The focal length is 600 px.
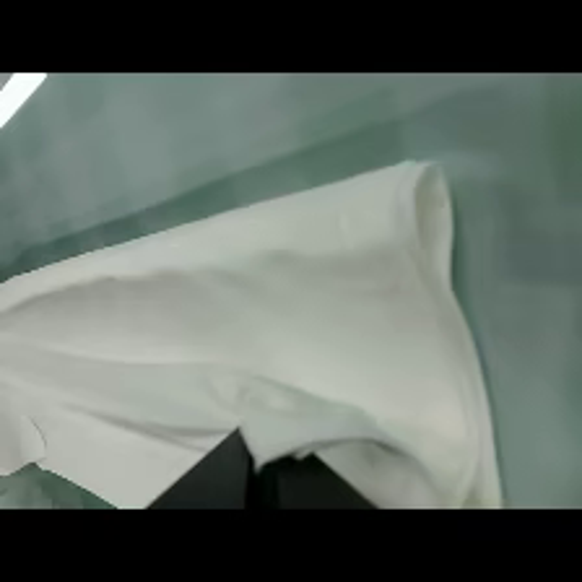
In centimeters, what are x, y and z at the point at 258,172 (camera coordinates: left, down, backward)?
(-0.2, -5.6, -22.0)

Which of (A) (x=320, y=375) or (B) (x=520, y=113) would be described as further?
(A) (x=320, y=375)

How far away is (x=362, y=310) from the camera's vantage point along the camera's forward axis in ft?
0.67

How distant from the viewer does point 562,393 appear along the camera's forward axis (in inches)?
6.18

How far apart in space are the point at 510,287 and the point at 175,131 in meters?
0.15

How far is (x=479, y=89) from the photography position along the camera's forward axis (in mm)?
149

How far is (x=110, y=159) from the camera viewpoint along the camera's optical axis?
302 millimetres

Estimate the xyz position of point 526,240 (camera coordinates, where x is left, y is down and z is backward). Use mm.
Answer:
(-69, -21, -152)

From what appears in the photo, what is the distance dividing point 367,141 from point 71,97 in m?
0.20

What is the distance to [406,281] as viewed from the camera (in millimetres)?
183

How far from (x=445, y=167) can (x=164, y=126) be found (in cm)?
13.8

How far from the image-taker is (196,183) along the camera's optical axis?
9.90 inches

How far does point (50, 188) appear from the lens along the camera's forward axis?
0.37 meters

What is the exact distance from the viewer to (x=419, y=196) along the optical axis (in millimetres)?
171

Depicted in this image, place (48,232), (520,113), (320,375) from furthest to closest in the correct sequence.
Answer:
1. (48,232)
2. (320,375)
3. (520,113)

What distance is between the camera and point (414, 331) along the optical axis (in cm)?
18.9

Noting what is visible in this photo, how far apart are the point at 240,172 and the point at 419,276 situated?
0.09 meters

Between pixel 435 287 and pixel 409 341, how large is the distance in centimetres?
2.3

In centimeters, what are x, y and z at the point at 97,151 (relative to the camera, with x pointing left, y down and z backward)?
(8.1, -8.9, -31.0)

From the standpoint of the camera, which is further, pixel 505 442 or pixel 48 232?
pixel 48 232

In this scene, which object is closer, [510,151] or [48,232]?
[510,151]

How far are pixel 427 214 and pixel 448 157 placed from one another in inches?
0.68

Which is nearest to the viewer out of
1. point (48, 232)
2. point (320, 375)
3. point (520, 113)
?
point (520, 113)
